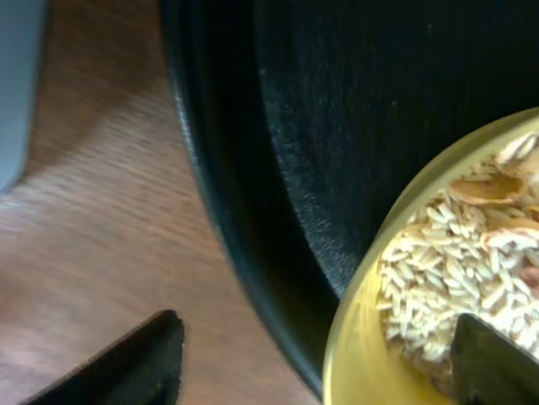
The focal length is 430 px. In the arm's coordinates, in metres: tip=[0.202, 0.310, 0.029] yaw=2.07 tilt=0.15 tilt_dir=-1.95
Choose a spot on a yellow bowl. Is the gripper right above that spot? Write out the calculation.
Yellow bowl: at (374, 387)
Spot straight below the gripper: (324, 265)
Gap right in the image ≈ 0.015 m
Gap up in the image ≈ -0.017 m
Image right, in the arm's axes = (cos(yaw), sin(yaw)) = (cos(2.07), sin(2.07)) = (-0.479, 0.878)
Image up, in the arm's axes = (-sin(yaw), cos(yaw)) = (-0.878, -0.479)
Move = gap right × image right + gap up × image up = 0.015 × (-0.479, 0.878) + (-0.017) × (-0.878, -0.479) = (0.008, 0.021) m
Goal = tip + move = (0.202, 0.310) + (0.008, 0.021) = (0.210, 0.331) m
Distance to move = √(0.008² + 0.021²) = 0.022 m
Lined up (within 0.02 m)? 0.022 ≥ 0.02, so no
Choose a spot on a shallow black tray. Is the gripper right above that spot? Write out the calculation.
Shallow black tray: at (353, 49)
Spot straight below the gripper: (324, 265)
Gap right in the image ≈ 0.007 m
Gap up in the image ≈ 0.060 m
Image right, in the arm's axes = (cos(yaw), sin(yaw)) = (cos(2.07), sin(2.07)) = (-0.479, 0.878)
Image up, in the arm's axes = (-sin(yaw), cos(yaw)) = (-0.878, -0.479)
Move = gap right × image right + gap up × image up = 0.007 × (-0.479, 0.878) + 0.060 × (-0.878, -0.479) = (-0.056, -0.023) m
Goal = tip + move = (0.202, 0.310) + (-0.056, -0.023) = (0.146, 0.287) m
Distance to move = √((-0.056)² + (-0.023)²) = 0.061 m
Lined up (within 0.02 m)? 0.061 ≥ 0.02, so no
